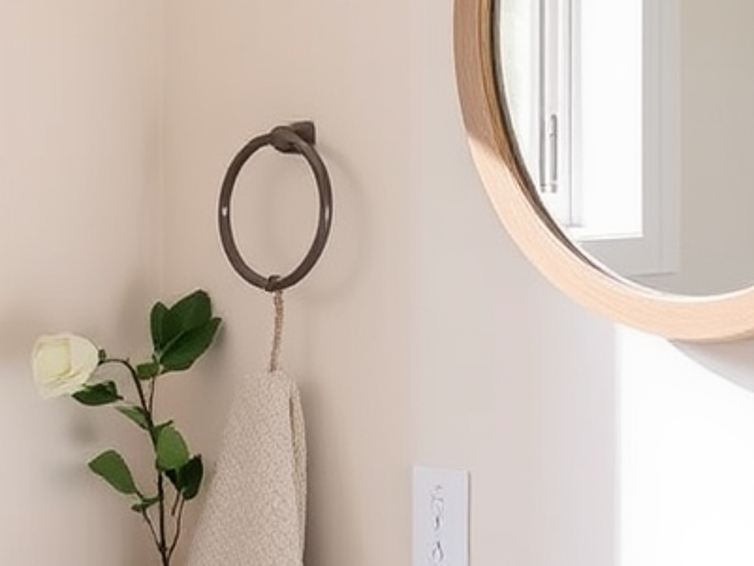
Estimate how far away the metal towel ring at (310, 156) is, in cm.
238.3
